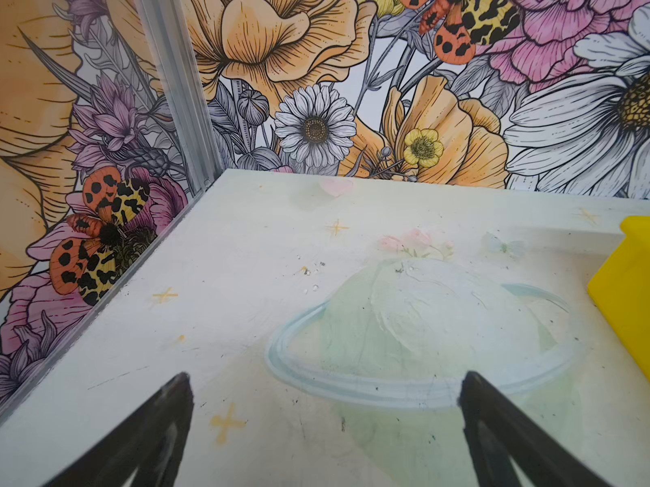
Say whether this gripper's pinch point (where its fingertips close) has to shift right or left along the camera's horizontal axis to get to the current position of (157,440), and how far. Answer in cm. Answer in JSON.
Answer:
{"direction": "left", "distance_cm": 4.7}

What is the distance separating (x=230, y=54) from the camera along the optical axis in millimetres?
385

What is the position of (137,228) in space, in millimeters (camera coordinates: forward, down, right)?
(369, -19, -249)

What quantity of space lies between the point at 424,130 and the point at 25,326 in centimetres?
50.0

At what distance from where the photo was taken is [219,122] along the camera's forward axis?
44.8 centimetres

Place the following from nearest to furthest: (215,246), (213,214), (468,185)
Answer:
1. (215,246)
2. (213,214)
3. (468,185)

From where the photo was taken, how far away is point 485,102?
364 millimetres

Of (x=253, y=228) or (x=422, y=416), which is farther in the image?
(x=253, y=228)

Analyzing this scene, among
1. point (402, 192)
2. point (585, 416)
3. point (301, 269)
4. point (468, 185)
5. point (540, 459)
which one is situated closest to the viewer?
point (540, 459)

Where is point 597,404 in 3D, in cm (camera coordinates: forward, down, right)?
(19.4, 10.6, 19.4)

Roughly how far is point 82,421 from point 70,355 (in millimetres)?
60

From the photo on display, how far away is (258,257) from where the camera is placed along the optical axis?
307 millimetres

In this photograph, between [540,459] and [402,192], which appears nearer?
[540,459]

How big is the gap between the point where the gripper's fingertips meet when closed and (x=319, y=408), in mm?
118

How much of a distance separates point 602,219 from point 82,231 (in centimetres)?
62.2

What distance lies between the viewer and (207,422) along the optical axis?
192 mm

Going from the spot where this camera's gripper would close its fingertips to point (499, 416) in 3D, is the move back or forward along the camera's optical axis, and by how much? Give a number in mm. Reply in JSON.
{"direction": "back", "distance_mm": 19}

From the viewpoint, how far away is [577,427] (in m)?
0.184

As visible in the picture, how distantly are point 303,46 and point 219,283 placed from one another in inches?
12.15

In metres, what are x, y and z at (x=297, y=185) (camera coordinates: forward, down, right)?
(0.419, -0.084, -0.041)

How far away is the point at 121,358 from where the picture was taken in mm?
225

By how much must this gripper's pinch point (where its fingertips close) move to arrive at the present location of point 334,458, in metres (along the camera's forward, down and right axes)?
(0.081, 0.079, 0.006)

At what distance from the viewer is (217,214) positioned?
36.8 cm

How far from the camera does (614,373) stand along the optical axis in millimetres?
209

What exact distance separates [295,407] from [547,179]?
46.6 centimetres

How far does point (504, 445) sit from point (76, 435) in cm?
25.1

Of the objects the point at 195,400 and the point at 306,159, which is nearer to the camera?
the point at 195,400
